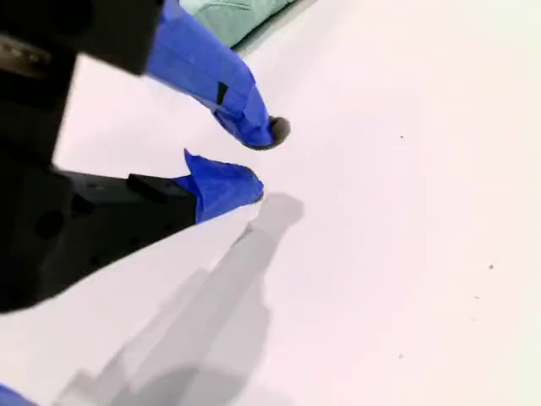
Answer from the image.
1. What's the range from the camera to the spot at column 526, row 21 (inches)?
The spot at column 526, row 21 sits about 5.9 inches away.
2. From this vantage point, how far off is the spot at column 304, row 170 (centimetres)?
About 14.6 centimetres from the camera.
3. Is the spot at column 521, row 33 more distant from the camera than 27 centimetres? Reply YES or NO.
NO
